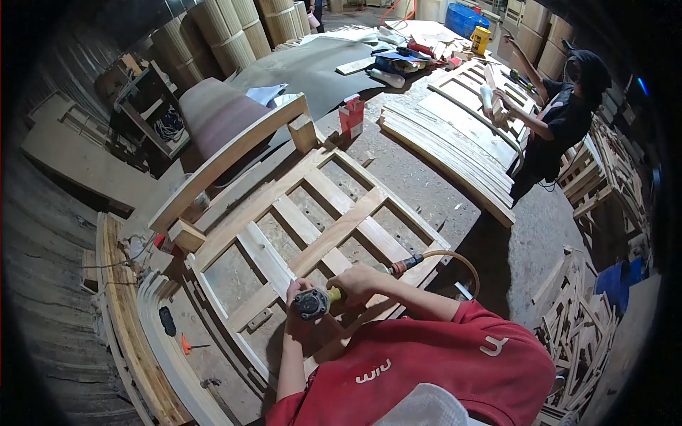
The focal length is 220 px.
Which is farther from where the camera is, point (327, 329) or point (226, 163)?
point (226, 163)

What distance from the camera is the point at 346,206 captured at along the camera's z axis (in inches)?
24.53

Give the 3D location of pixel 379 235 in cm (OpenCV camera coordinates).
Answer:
(11.9, 4.5, 58.2)

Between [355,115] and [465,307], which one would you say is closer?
[465,307]

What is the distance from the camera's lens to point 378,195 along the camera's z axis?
2.057 ft

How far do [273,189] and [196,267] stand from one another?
371 millimetres

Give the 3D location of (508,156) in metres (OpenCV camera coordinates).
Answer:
(0.755, -0.273, 0.697)

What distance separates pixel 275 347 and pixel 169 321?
0.48 m

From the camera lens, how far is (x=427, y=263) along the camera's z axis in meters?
0.54

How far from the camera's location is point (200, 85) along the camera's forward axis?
2.985ft

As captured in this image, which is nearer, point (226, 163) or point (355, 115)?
point (226, 163)

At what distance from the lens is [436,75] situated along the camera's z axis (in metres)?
0.94

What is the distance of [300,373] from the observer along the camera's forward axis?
0.37 meters

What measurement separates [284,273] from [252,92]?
1007 millimetres

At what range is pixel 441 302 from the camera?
33.4cm

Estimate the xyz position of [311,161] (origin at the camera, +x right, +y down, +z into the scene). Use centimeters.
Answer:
(-7.8, -18.7, 69.7)

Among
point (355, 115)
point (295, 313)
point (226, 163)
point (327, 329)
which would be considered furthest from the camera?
point (355, 115)

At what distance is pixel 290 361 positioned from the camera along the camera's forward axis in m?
0.36

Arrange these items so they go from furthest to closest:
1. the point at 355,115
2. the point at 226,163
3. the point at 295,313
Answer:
the point at 355,115
the point at 226,163
the point at 295,313

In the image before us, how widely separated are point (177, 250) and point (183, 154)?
161.5 cm

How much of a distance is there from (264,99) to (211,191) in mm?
503

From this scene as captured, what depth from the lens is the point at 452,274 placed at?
1150 mm

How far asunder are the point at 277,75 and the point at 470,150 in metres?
1.01
